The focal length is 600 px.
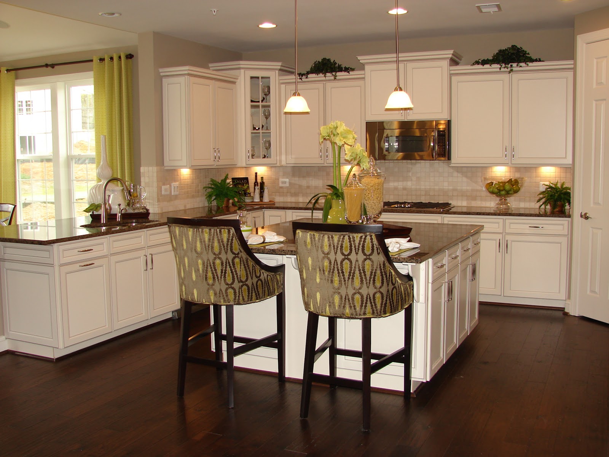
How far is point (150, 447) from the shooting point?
2908mm

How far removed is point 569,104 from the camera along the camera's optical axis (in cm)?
559

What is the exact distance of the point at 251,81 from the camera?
6578 millimetres

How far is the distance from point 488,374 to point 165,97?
3964 mm

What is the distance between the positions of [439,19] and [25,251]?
13.2 feet

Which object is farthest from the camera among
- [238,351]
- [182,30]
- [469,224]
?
[182,30]

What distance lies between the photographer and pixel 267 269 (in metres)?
3.38

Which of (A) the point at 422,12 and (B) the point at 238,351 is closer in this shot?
(B) the point at 238,351

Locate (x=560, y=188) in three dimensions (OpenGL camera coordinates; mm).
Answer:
(2402, 373, -5609)

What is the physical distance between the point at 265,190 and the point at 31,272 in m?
3.23

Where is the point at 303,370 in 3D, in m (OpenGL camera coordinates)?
(0.00, -0.76, -3.21)

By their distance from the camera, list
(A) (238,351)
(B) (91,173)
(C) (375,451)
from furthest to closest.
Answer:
(B) (91,173)
(A) (238,351)
(C) (375,451)

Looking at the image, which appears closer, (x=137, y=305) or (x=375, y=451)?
(x=375, y=451)

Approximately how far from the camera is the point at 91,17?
5262 millimetres

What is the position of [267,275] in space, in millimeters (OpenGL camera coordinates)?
(-210, -266, -3383)

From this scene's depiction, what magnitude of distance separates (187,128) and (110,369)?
8.67 ft

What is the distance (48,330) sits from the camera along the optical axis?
4.15 meters

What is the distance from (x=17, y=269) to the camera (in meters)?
4.21

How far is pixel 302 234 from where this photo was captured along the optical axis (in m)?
2.96

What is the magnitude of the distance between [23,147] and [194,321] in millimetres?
4312

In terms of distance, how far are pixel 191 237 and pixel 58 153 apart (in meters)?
5.14

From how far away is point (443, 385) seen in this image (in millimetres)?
3664

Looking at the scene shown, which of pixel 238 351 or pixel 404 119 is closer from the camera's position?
pixel 238 351
